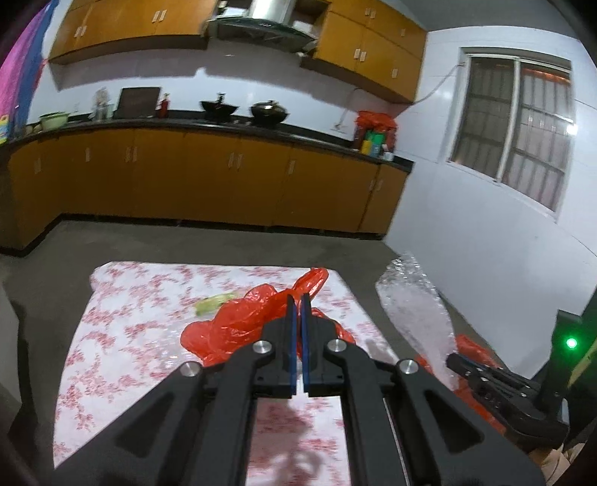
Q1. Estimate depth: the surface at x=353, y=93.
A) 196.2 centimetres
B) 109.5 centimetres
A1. A

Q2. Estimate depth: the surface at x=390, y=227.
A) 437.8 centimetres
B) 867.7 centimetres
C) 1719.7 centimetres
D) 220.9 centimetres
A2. D

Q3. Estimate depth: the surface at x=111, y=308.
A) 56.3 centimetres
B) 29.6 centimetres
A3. B

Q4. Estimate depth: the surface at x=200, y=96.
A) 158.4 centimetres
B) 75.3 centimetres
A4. A

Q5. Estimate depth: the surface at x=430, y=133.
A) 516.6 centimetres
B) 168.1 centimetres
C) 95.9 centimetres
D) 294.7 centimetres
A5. B

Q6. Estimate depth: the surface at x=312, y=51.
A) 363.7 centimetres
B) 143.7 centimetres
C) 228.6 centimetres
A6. B

